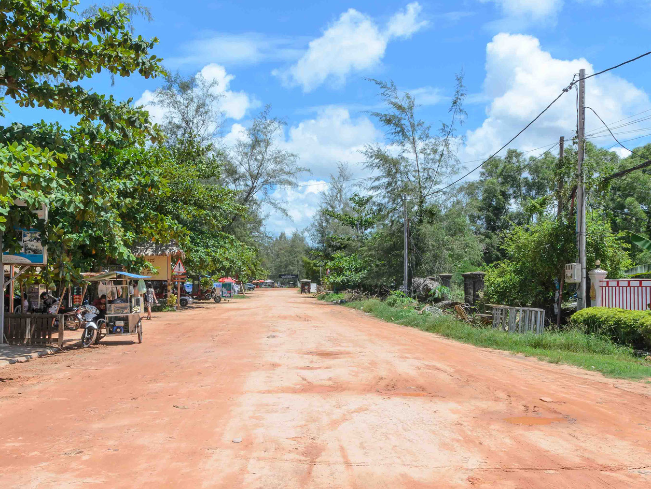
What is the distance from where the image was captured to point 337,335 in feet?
58.9

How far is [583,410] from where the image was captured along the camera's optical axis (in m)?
8.41

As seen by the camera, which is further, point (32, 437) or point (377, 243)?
point (377, 243)

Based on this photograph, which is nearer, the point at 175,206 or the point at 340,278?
the point at 175,206

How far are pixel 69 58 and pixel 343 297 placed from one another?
3430 centimetres

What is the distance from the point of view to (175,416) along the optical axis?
737cm

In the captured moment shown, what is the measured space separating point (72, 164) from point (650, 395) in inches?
484

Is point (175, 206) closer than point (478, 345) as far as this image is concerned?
No

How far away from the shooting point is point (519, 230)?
22.0m

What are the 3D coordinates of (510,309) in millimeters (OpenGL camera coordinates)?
(5523, -1967, -18270)

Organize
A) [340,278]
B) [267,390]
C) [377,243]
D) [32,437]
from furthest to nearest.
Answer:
[340,278]
[377,243]
[267,390]
[32,437]

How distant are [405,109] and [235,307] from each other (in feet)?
53.9

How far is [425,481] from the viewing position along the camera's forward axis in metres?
5.32

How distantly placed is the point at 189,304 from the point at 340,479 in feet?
124

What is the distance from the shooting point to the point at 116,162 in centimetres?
1728

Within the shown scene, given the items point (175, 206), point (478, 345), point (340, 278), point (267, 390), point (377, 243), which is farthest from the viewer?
point (340, 278)

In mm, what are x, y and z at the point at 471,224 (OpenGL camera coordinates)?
(11610, 1550, -48977)

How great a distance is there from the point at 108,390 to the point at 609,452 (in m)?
7.00

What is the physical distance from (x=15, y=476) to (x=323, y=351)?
9.54 meters

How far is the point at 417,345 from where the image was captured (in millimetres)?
15707

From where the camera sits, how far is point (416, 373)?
1096 cm

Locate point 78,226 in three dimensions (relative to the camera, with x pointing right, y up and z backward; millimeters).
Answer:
(-6577, 486, -15057)

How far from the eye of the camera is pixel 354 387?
958cm
